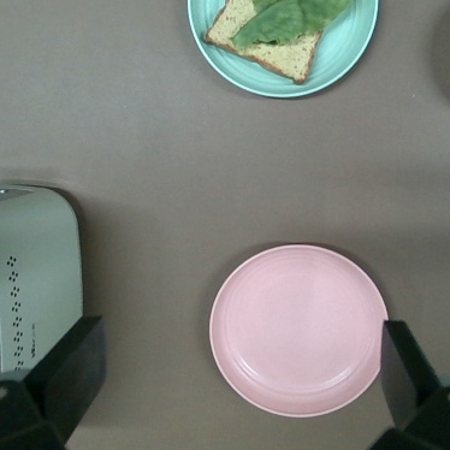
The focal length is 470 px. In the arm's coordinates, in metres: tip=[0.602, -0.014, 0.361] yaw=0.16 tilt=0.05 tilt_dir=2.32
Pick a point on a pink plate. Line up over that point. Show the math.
Pink plate: at (298, 327)
Spot straight below the gripper: (275, 209)
Error right in the picture ≈ 0.024 m
Error up in the picture ≈ -0.140 m
Picture right, in the arm's axes = (cos(yaw), sin(yaw)) = (cos(0.16), sin(0.16)) = (0.987, 0.159)
Picture up, in the arm's axes = (-sin(yaw), cos(yaw)) = (-0.159, 0.987)
Move = error right × picture right + error up × picture up = 0.024 × (0.987, 0.159) + (-0.140) × (-0.159, 0.987) = (0.046, -0.134) m
Target = tip + move = (0.602, -0.014) + (0.046, -0.134) = (0.648, -0.148) m
Length of the move = √(0.046² + (-0.134)²) = 0.142 m
Lined up before the move (within 0.02 m)? 0.142 ≥ 0.02, so no
